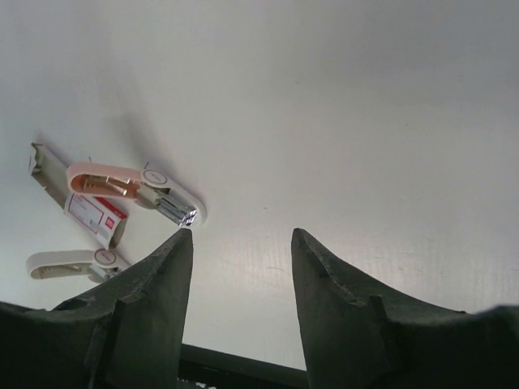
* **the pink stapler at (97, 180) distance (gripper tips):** 18 cm.
